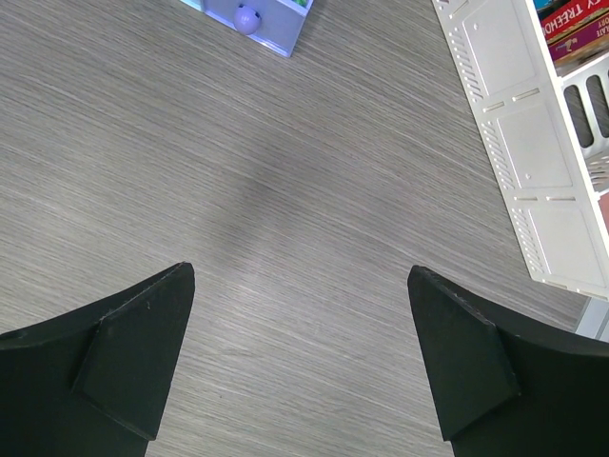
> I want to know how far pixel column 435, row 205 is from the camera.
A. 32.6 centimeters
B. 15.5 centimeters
A
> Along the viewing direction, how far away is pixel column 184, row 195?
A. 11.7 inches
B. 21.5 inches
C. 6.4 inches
A
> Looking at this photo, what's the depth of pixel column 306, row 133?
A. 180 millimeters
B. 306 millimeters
B
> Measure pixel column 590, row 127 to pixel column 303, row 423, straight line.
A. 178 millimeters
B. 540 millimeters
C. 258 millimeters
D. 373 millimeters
D
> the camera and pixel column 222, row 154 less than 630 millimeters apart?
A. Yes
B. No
A
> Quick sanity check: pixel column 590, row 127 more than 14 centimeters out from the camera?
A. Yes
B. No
A
